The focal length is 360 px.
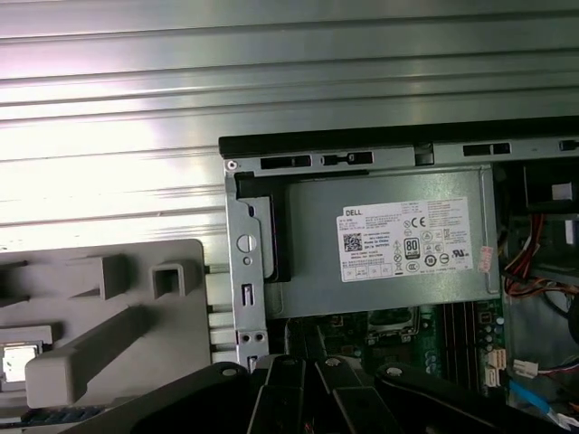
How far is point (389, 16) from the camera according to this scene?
14.20 inches

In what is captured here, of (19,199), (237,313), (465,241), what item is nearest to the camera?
(237,313)

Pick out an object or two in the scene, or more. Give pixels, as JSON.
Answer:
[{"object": "grey fixture", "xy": [99, 299]}]

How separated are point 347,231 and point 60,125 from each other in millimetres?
316

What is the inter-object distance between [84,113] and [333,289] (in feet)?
1.01

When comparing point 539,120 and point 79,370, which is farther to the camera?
point 79,370

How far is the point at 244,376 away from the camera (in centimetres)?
10.6

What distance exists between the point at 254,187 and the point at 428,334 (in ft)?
0.84

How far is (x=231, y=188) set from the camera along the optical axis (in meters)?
0.19

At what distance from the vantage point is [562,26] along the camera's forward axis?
1.201 feet

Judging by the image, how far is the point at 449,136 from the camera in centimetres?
19.5

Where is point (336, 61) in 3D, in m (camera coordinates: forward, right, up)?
(0.359, 0.050, 0.164)

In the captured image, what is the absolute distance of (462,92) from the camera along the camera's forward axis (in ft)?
1.19

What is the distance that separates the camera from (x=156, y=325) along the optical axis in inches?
13.83

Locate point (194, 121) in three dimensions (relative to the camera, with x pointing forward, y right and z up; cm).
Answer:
(35.6, -9.2, 10.2)

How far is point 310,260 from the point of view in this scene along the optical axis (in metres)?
0.20

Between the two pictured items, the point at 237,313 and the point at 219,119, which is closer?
the point at 237,313

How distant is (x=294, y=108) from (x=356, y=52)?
8.5 centimetres
